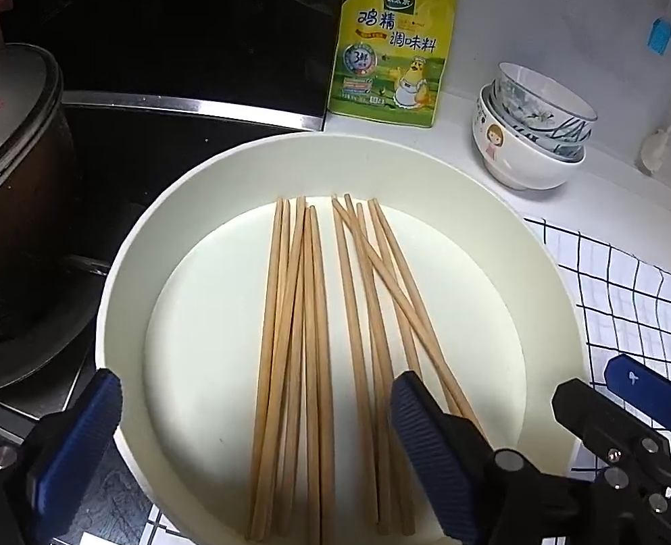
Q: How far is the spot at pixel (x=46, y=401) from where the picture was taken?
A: 21.1 cm
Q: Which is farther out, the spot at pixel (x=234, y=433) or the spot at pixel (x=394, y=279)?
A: the spot at pixel (x=394, y=279)
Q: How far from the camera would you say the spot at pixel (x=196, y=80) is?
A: 38.5 cm
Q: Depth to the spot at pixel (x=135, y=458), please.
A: 14.8 cm
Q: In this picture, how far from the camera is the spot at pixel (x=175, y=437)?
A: 20.6 cm
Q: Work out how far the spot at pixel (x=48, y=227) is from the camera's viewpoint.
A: 19.1 cm
